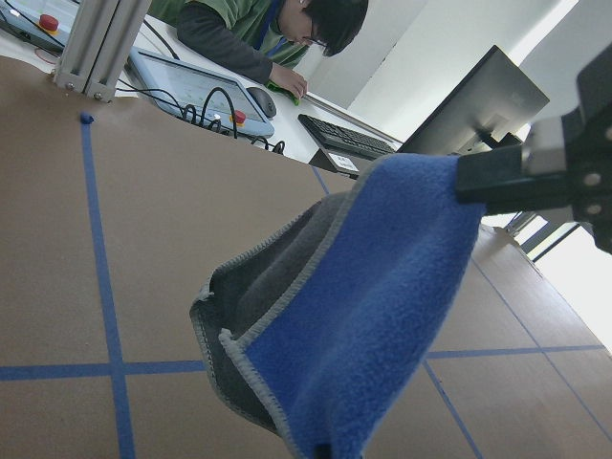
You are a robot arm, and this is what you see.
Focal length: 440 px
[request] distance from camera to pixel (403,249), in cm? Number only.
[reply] 18.1
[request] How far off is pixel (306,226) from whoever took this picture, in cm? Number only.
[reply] 23.7
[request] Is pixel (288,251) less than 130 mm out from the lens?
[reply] No
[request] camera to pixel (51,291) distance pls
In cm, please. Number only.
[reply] 34.7
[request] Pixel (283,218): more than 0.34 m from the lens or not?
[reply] Yes
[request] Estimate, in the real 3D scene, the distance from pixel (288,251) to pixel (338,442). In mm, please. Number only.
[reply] 104
